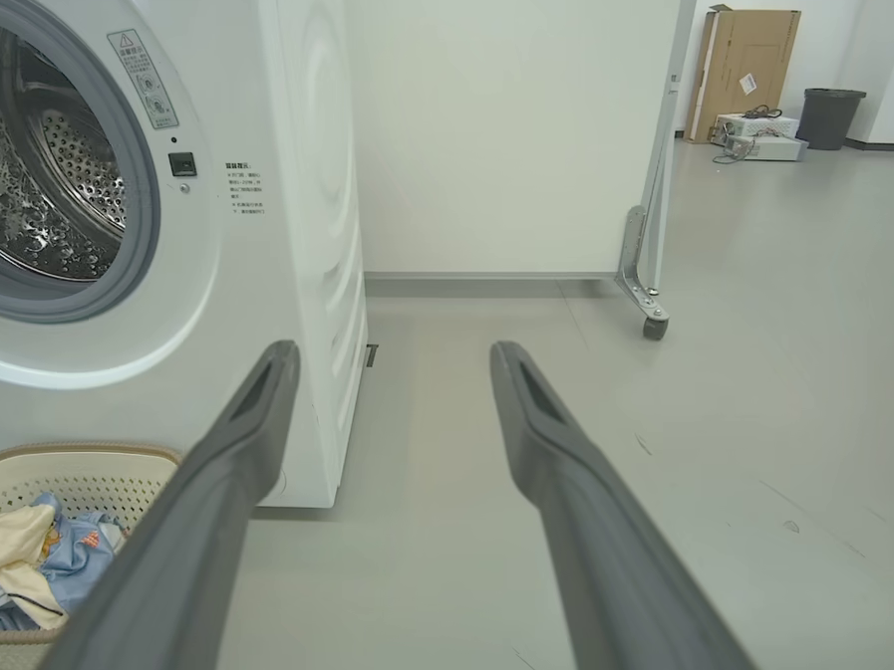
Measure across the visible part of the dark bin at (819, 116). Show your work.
Real size ≈ 23.1 cm
Edge pixels: (801, 113), (852, 123)
Apparent size = √((852 − 801)² + (123 − 113)²) = 52 px
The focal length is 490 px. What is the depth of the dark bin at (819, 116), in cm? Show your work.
Distance from the camera = focal length × real size / apparent size = 490 × 23.1 / 52 = 217.7 cm
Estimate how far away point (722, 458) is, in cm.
69.7
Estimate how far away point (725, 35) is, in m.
2.326
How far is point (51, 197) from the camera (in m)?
0.681
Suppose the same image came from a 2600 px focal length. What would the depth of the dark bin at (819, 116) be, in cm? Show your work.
Distance from the camera = focal length × real size / apparent size = 2600 × 23.1 / 52 = 1155.0 cm
